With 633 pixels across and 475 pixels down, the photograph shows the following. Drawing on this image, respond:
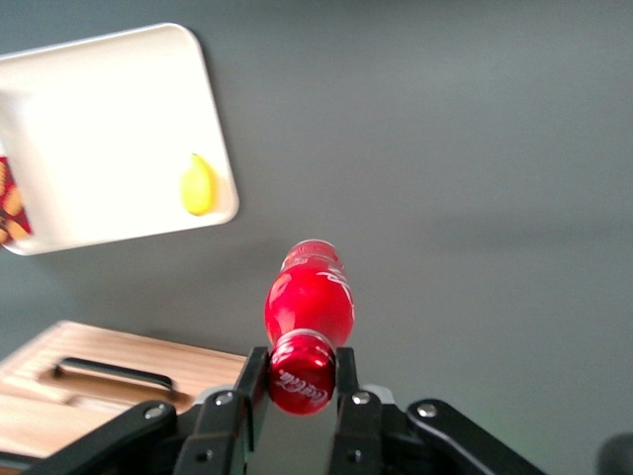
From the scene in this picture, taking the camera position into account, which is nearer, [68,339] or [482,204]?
[482,204]

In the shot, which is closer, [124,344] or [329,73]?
[329,73]

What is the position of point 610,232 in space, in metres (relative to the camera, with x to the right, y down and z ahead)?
(0.422, -0.009, 0.549)

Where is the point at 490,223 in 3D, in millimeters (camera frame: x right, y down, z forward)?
(244, -22, 549)

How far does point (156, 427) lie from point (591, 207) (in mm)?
621

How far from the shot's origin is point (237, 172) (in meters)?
0.533

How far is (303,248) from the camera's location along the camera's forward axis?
253 millimetres

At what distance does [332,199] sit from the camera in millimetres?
542

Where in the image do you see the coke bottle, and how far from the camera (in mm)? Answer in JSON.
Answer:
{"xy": [310, 307], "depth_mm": 174}

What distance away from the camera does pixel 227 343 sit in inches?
24.47

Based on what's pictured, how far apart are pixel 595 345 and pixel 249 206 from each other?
0.593 meters

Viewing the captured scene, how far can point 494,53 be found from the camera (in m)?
0.479

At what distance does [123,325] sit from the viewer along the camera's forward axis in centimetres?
61.4

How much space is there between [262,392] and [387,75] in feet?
1.494

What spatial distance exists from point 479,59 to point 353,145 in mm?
191

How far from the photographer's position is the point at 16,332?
621 mm

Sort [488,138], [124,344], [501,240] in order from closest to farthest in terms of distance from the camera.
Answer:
[488,138], [501,240], [124,344]

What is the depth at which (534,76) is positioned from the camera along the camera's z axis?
486 millimetres
